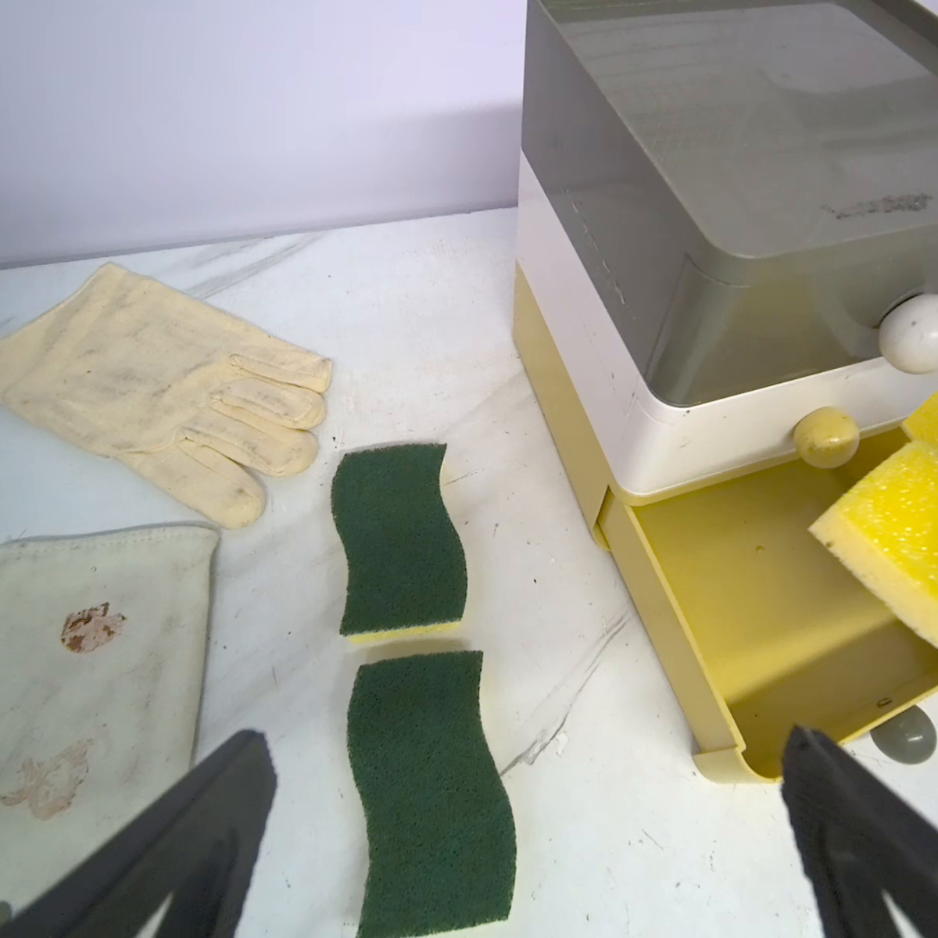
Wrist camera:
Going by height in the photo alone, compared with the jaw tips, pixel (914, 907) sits lower.
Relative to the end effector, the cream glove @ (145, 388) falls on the left.
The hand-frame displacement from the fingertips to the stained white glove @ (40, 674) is 26.4 cm to the left, 13.5 cm down and 14.2 cm forward.
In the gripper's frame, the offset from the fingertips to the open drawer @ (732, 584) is 12.6 cm to the right, 12.8 cm down and 20.3 cm forward.
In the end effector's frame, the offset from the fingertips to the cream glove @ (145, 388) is 27.6 cm to the left, 3.9 cm down and 29.5 cm forward.
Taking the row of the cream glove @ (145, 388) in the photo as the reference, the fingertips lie below it.
